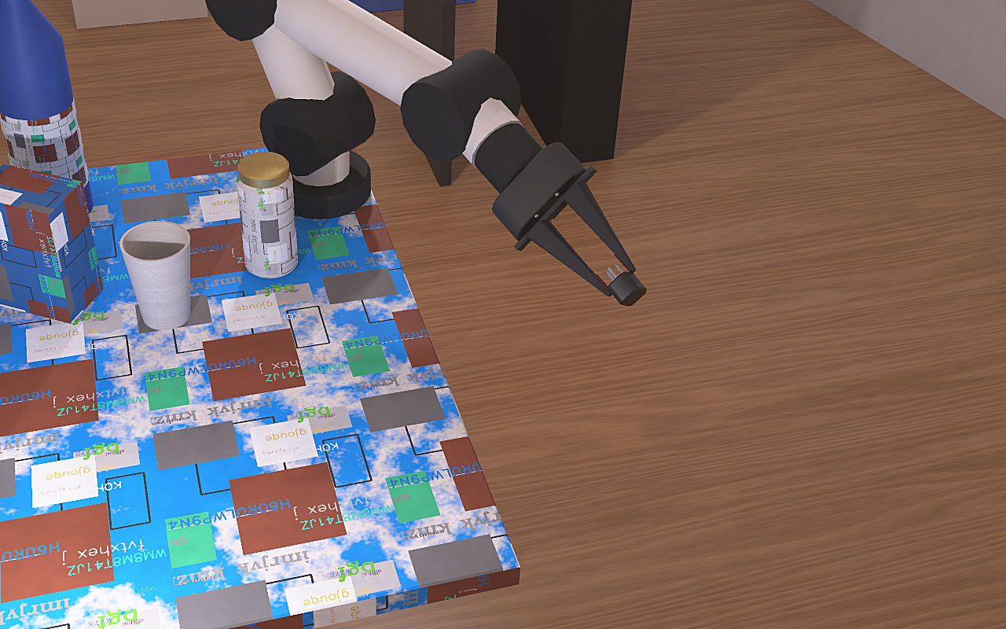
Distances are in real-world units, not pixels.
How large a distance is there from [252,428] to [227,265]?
28.6 cm

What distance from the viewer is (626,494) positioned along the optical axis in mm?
2602

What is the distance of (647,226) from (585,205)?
6.170 ft

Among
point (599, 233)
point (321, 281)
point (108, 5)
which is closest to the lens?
point (599, 233)

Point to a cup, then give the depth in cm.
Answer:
(162, 276), 142.5 cm

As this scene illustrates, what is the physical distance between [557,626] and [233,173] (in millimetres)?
1071

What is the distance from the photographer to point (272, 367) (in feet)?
4.737

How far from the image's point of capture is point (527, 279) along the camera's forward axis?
3.125m

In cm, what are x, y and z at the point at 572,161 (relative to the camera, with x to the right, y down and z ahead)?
(7.8, -17.2, 146.5)

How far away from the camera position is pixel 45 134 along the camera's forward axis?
5.058 ft

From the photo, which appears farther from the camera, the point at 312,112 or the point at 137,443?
the point at 312,112

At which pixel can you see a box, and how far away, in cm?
[45,245], 141.7 cm

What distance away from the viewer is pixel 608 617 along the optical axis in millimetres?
2368

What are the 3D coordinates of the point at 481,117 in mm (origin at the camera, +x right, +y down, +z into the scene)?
(-25, -226, 1493)

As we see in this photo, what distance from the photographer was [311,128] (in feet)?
5.173

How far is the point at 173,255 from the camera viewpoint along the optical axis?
1.417m

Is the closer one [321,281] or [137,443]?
[137,443]

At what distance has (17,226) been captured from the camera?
1412mm

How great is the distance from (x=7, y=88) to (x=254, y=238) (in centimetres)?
32.9
